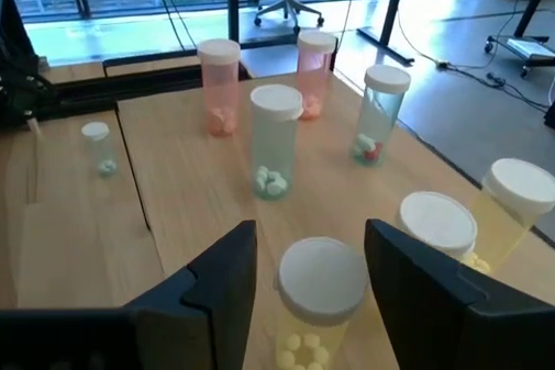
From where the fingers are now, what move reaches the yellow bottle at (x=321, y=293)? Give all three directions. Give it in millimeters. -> right by 0 mm; down by 9 mm; back by 17 mm
